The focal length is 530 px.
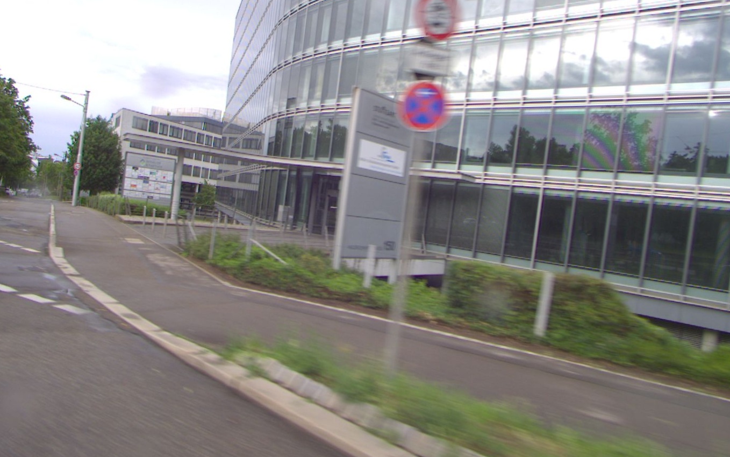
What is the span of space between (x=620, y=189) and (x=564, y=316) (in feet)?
56.7

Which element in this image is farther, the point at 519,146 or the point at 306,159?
the point at 306,159

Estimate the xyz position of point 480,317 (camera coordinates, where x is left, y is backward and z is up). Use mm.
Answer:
(-1729, -8206, -1297)

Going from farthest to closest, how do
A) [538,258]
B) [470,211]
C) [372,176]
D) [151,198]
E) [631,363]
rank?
[151,198], [470,211], [538,258], [372,176], [631,363]

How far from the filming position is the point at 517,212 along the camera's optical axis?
26.0 metres

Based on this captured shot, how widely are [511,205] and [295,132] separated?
16.0 meters

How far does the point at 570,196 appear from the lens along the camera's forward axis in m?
24.0

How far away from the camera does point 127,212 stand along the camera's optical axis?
87.7 feet

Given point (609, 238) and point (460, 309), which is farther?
point (609, 238)

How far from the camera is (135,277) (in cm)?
958

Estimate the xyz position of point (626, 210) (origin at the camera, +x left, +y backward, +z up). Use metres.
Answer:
(-13.03, -27.83, 0.87)

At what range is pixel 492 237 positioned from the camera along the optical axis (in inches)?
1018

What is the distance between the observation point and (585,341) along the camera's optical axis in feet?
24.2

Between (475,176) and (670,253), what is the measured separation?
32.2 ft

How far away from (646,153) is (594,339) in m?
17.6

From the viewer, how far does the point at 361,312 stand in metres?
8.51

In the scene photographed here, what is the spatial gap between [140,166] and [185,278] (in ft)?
82.6

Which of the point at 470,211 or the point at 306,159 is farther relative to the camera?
the point at 306,159

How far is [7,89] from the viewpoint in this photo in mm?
66375

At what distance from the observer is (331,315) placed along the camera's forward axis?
7.93 meters

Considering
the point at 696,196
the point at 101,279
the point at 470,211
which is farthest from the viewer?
the point at 470,211

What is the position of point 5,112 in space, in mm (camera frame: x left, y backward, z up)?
(41010, -57093, 12663)

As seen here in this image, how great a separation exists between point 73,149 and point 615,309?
6460 centimetres
